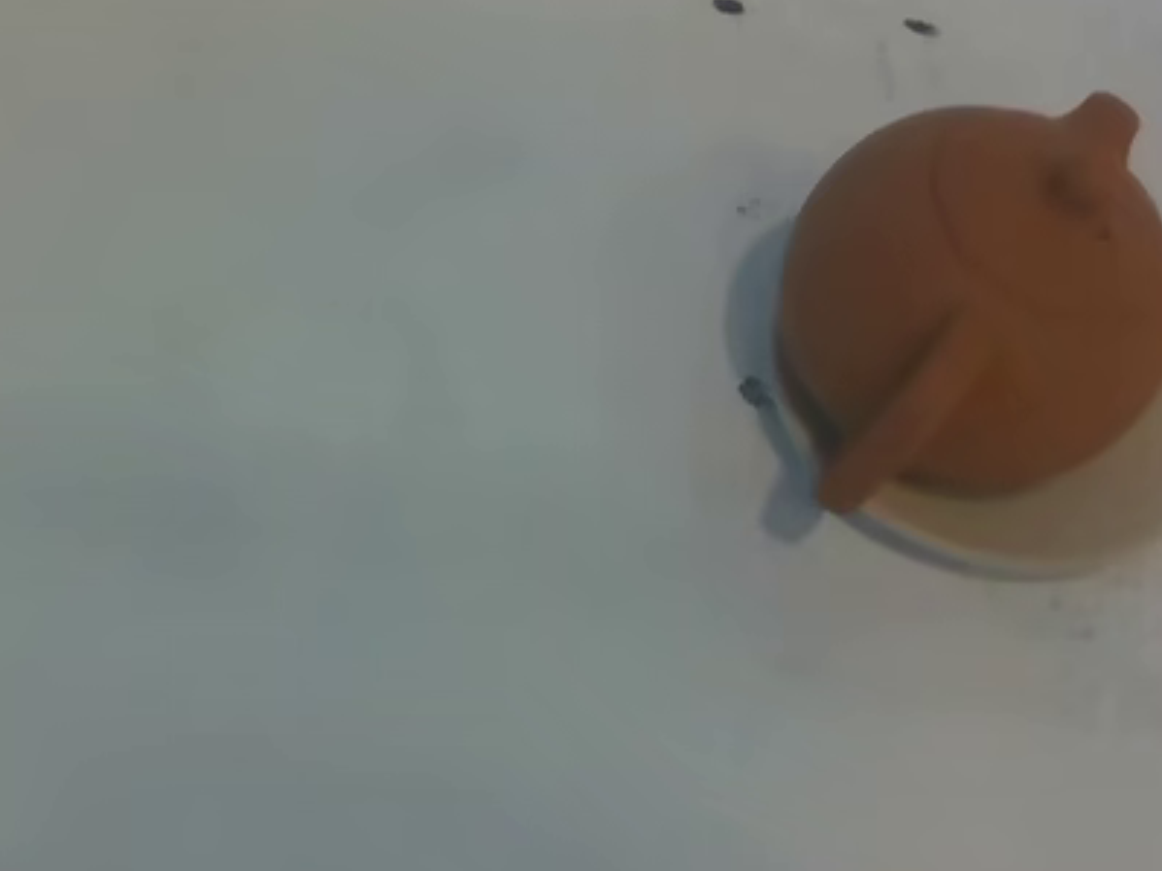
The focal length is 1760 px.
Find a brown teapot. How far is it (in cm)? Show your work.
Position in the image: (979, 307)
Edges: (960, 110), (997, 493)
Span in pixels = sqrt((997 - 960)**2 + (493 - 110)**2) = 385 px
Real span ~ 8.1 cm
Depth = focal length * real span / span in pixels = 1760 * 8.1 / 385 = 37.0 cm
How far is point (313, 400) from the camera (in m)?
0.387
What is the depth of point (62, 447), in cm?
37.4
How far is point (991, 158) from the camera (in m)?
0.366
